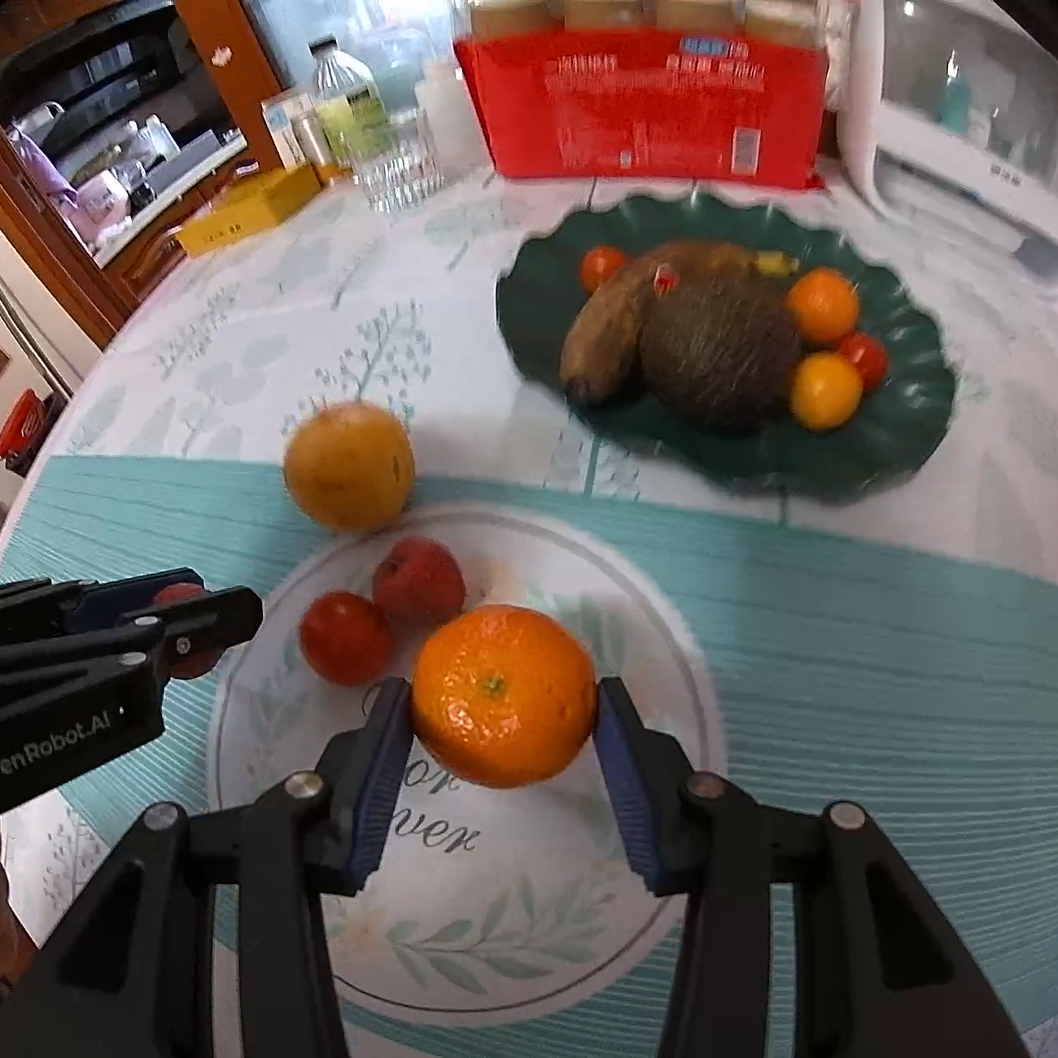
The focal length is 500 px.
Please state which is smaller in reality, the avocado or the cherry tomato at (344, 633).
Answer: the cherry tomato
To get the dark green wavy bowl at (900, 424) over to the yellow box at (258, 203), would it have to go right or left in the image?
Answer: left
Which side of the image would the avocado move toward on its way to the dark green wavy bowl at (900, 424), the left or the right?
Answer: right
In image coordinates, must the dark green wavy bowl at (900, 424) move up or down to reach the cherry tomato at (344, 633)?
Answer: down
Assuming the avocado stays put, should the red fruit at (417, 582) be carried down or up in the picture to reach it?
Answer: up
